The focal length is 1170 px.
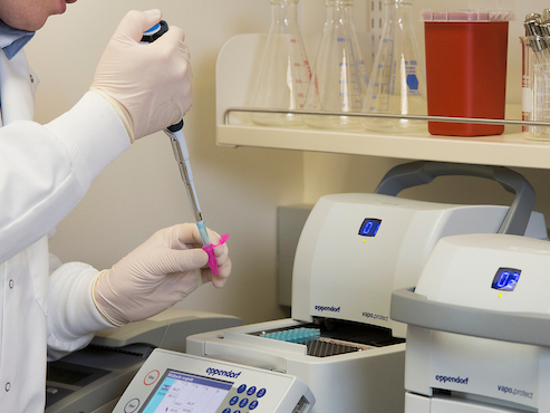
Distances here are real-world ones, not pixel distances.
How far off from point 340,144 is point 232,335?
391 mm

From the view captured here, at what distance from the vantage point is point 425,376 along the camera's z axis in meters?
1.22

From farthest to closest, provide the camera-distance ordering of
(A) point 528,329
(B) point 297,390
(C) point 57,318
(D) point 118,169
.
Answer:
(D) point 118,169 → (C) point 57,318 → (B) point 297,390 → (A) point 528,329

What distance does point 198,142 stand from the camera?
7.42 feet

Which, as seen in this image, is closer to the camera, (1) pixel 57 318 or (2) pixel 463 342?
(2) pixel 463 342

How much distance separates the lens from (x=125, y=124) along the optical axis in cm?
132

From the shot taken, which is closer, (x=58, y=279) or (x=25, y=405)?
(x=25, y=405)

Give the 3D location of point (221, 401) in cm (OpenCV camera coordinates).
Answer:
(-6, 23, 143)

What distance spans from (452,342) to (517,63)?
0.94 m

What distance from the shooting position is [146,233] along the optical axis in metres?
2.18

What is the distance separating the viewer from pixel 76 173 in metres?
1.23

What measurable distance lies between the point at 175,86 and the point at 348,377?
41cm

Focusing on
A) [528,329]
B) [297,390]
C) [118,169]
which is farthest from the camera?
[118,169]

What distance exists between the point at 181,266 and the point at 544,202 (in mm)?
728

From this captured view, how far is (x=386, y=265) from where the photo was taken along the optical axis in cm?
155

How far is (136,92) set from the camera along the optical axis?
4.36 feet

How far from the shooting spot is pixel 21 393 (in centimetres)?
142

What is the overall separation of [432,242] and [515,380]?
390mm

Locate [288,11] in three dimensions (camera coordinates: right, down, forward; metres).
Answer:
(0.02, -0.35, 2.09)

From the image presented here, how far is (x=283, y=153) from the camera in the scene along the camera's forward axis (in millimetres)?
2395

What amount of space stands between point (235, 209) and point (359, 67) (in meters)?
0.44

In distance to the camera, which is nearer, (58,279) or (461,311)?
(461,311)

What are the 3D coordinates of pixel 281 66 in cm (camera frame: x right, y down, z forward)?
(1, -25, 208)
